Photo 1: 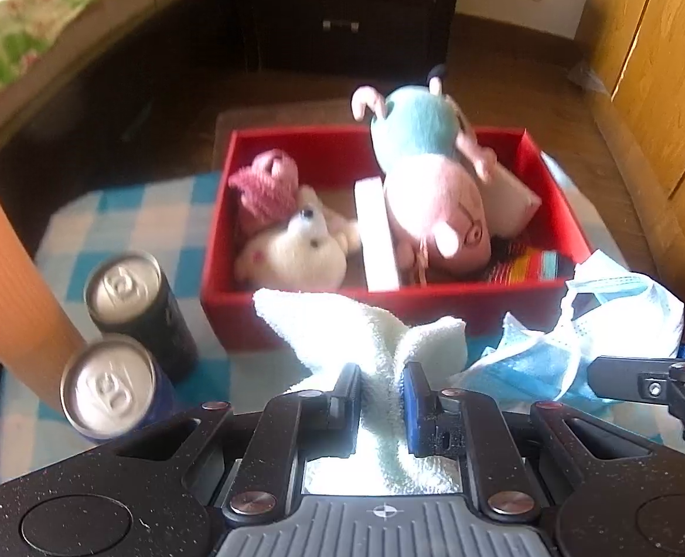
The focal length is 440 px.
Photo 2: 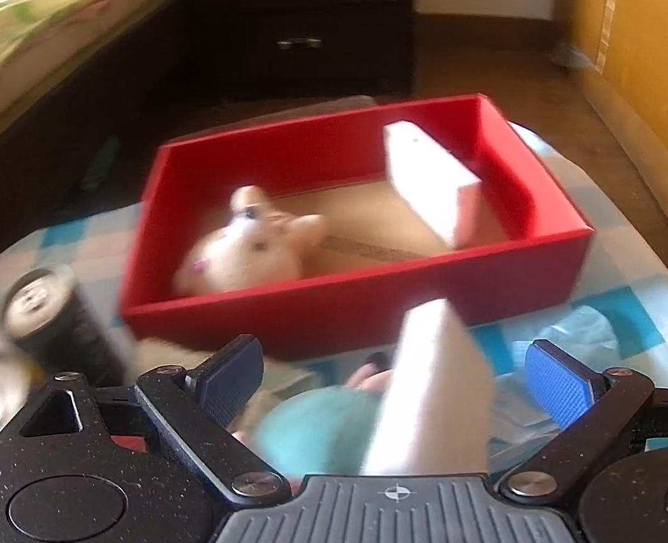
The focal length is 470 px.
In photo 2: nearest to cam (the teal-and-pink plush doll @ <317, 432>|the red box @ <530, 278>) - The teal-and-pink plush doll
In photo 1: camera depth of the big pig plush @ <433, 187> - 11.7 in
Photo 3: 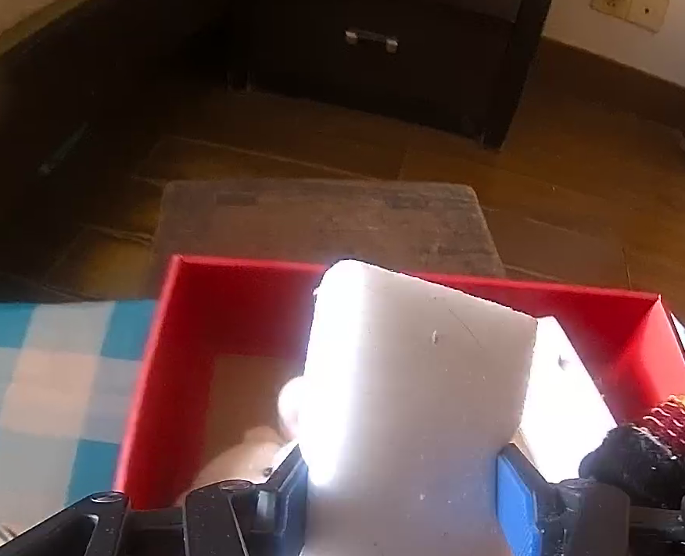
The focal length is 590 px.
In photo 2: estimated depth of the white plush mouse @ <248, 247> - 11.7 in
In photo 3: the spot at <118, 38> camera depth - 26.8 in
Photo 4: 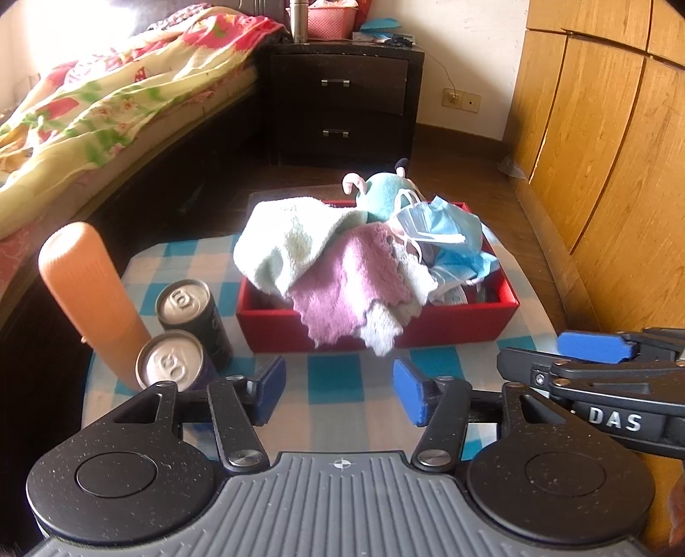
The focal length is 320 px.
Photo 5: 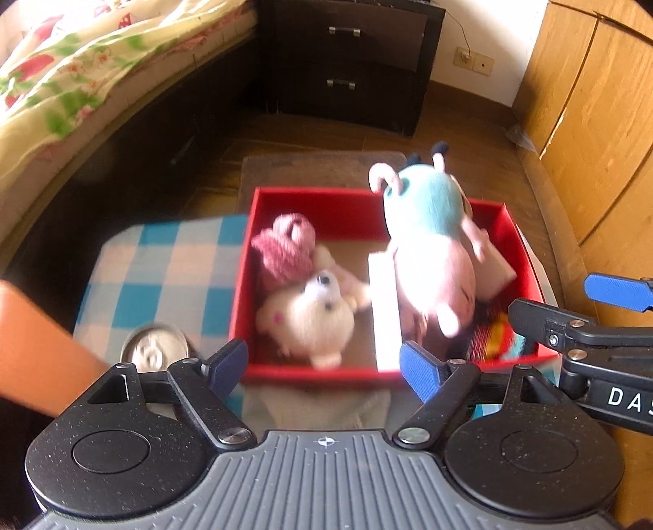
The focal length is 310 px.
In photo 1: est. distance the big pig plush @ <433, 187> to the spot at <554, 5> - 49.7 in
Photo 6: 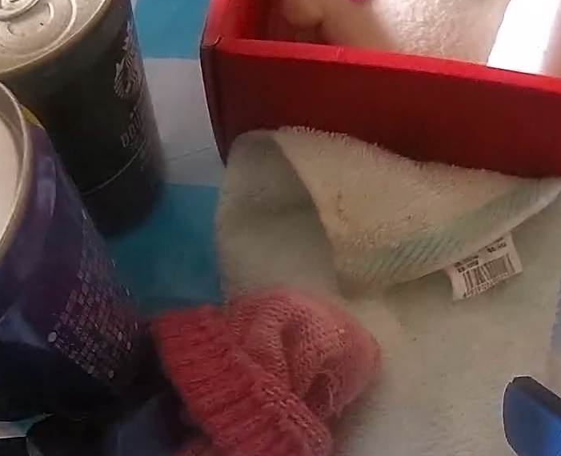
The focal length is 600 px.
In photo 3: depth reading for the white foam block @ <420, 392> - 4.9 in
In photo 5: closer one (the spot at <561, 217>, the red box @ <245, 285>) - The red box @ <245, 285>
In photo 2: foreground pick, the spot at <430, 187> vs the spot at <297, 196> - The spot at <430, 187>
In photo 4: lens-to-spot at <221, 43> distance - 29.0 in
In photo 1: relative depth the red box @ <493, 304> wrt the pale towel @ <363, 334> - 5.2 in
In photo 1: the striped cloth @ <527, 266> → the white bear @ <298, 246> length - 6.8 in
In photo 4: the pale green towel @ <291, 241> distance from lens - 11.4 in
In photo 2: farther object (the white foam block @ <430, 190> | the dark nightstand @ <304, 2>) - The dark nightstand
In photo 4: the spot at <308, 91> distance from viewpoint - 35.7 in
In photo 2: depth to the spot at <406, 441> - 4.9 in
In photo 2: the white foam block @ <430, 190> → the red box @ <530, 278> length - 4.2 in
